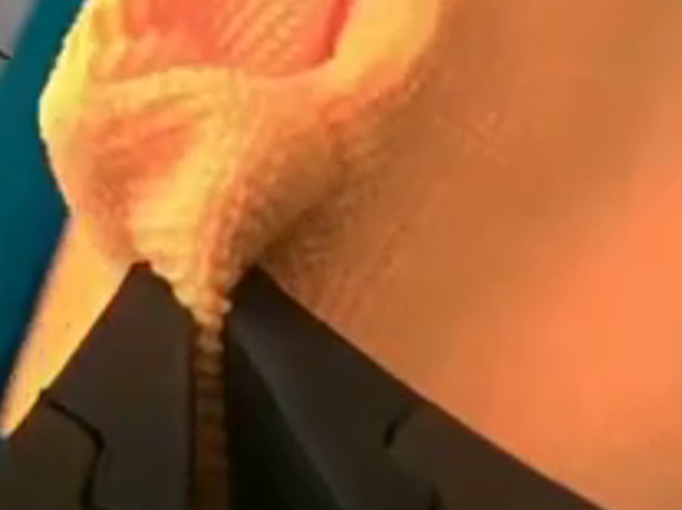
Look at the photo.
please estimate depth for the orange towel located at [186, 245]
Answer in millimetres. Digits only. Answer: 92
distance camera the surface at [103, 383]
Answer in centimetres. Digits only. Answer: 7.7
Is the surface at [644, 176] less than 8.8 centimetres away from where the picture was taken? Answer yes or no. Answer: no
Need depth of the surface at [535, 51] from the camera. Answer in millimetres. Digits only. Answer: 116
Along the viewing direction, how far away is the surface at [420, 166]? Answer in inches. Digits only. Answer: 4.1
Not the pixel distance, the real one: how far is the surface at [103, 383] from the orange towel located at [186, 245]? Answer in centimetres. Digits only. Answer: 1.8
